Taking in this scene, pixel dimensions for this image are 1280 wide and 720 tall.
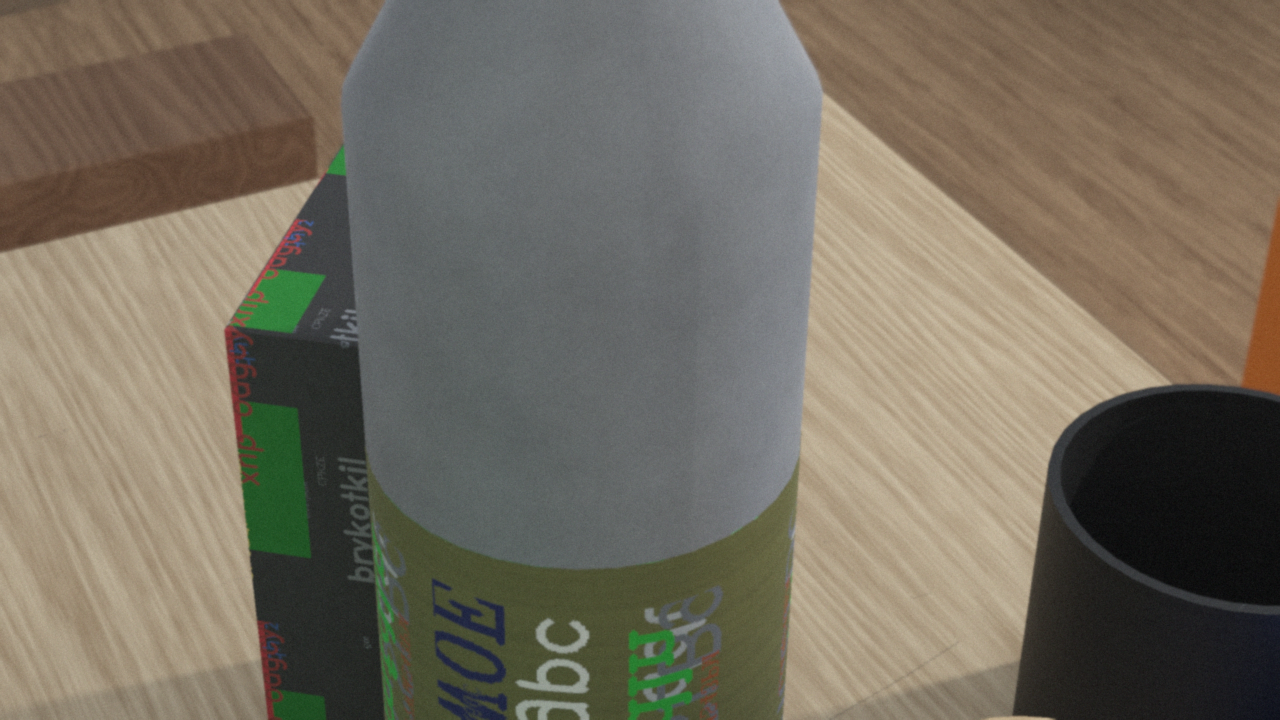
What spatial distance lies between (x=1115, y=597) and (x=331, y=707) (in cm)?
18.6

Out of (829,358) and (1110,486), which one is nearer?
(1110,486)

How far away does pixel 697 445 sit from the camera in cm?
41.4

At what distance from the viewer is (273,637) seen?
521 millimetres

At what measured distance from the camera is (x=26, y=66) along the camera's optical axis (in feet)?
9.34

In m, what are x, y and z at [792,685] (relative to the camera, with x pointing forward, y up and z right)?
(0.624, -0.090, 0.042)

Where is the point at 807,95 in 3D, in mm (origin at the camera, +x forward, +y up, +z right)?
(405, 47, 30)

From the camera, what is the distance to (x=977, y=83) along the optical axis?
2838 mm

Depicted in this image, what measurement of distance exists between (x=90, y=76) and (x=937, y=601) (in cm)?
156.9

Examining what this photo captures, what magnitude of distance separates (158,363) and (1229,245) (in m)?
1.96

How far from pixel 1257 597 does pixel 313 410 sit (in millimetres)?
282

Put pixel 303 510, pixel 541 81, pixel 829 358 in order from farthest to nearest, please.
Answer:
pixel 829 358
pixel 303 510
pixel 541 81

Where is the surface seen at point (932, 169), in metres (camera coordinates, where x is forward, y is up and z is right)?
(2.660, 0.223, 0.343)

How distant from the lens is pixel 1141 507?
61.2 centimetres

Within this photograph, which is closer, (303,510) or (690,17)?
(690,17)

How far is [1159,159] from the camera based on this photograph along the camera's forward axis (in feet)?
8.81

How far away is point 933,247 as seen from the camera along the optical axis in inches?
31.96

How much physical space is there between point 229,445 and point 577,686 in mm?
297

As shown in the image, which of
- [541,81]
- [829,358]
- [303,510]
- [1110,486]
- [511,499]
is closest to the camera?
[541,81]

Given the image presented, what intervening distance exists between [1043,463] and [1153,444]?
0.358 feet

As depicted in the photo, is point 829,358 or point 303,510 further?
point 829,358

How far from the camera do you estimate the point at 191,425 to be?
71.9 centimetres

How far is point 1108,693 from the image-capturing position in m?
0.55
